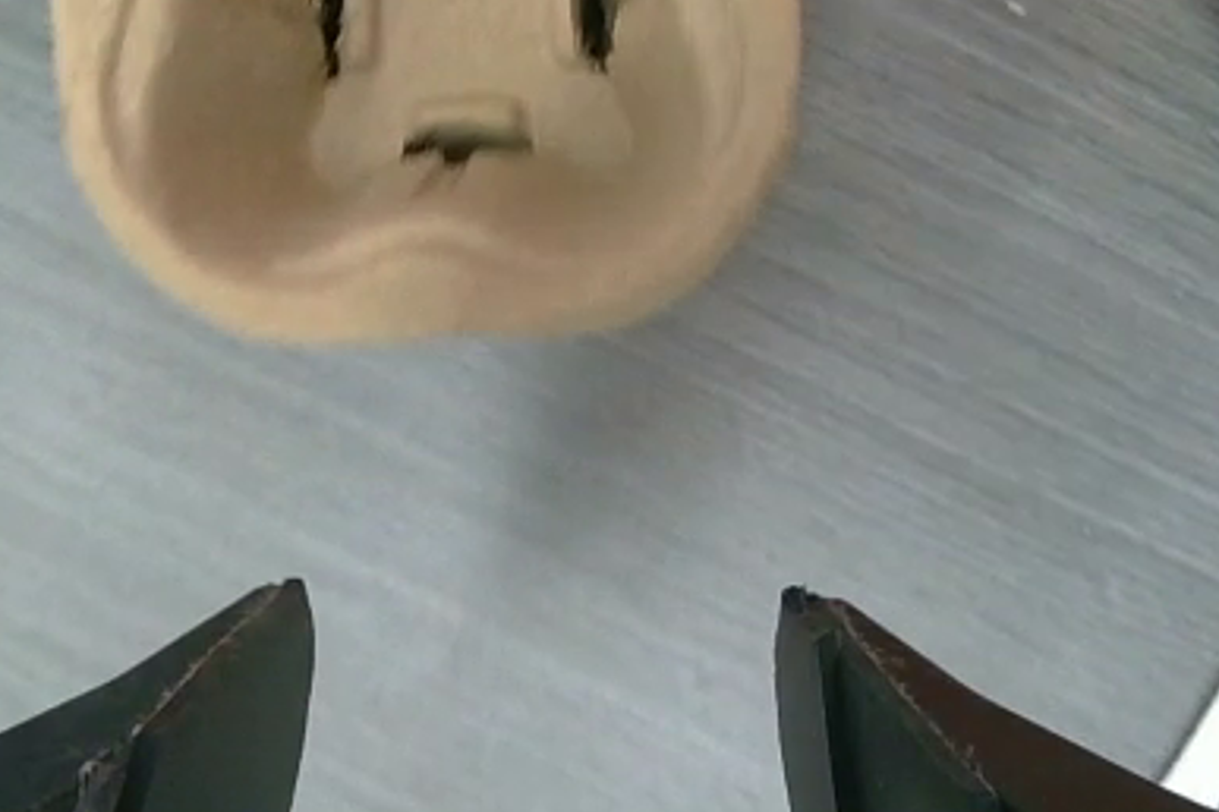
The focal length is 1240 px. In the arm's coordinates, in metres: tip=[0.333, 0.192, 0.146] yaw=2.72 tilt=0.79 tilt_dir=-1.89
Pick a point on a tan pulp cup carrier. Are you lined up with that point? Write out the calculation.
Tan pulp cup carrier: at (426, 7)
Where the gripper would land, going straight down: (615, 508)
Gap right in the image ≈ -0.029 m
Gap up in the image ≈ 0.092 m
Image right, in the arm's axes = (cos(yaw), sin(yaw)) = (cos(2.72), sin(2.72)) = (-0.912, 0.409)
Image up, in the arm's axes = (-sin(yaw), cos(yaw)) = (-0.409, -0.912)
Move = gap right × image right + gap up × image up = -0.029 × (-0.912, 0.409) + 0.092 × (-0.409, -0.912) = (-0.011, -0.096) m
Target = tip + move = (0.333, 0.192) + (-0.011, -0.096) = (0.322, 0.096) m
Distance to move = √((-0.011)² + (-0.096)²) = 0.097 m
Lined up (within 0.02 m)? 0.097 ≥ 0.02, so no
